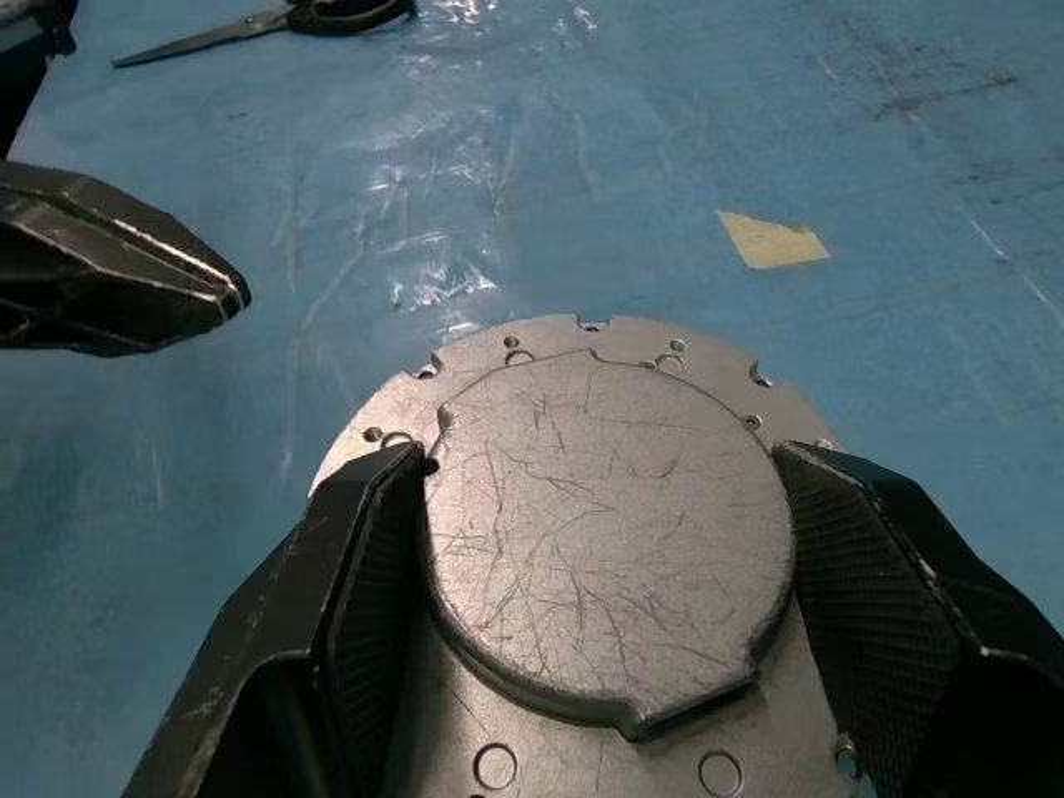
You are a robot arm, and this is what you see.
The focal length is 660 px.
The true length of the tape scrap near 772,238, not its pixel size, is 2.9 cm.
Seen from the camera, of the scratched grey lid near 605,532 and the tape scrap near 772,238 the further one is the tape scrap.
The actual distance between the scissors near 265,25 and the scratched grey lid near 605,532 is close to 33.0 cm.
